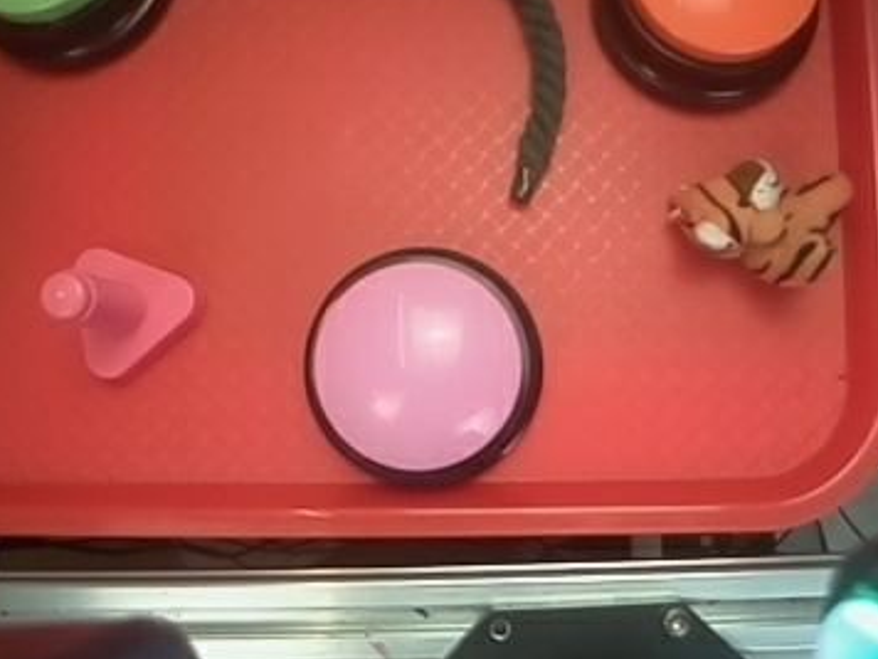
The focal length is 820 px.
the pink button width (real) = 78 mm.
